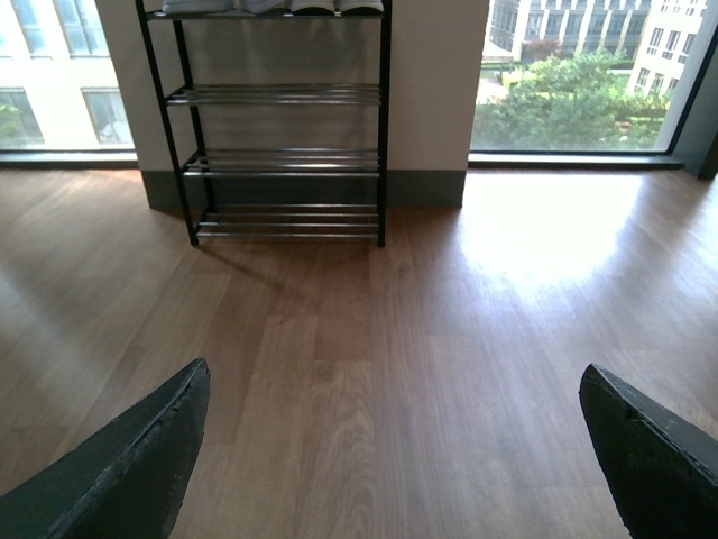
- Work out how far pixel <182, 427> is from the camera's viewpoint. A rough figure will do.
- 8 cm
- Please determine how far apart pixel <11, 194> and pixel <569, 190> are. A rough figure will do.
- 187 cm
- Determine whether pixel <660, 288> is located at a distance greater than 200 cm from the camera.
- No
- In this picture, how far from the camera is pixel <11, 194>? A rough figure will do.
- 145 cm
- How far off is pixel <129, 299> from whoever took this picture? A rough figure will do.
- 98 cm
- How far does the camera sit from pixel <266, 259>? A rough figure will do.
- 113 cm
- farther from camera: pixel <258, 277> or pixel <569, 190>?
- Pixel <569, 190>
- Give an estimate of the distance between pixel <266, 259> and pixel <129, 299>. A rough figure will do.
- 32 cm
